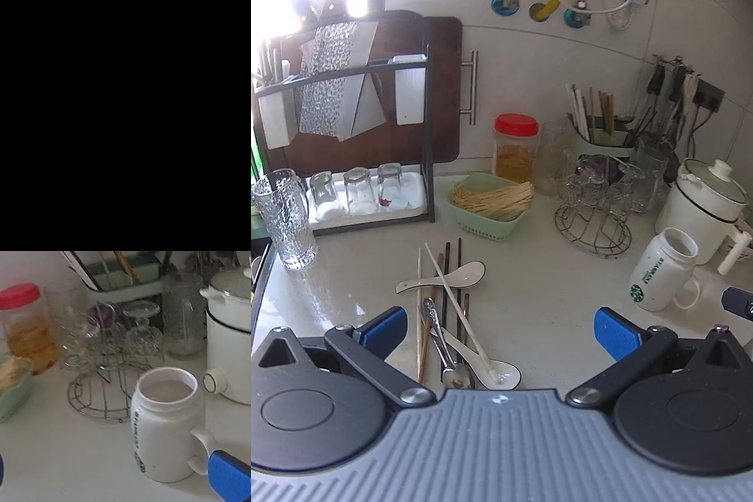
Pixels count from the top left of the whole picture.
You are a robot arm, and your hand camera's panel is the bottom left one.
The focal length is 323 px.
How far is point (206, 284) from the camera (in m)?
0.579
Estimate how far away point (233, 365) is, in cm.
46.1
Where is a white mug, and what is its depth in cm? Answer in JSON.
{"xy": [164, 427], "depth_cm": 33.9}
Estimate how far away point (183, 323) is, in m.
0.537
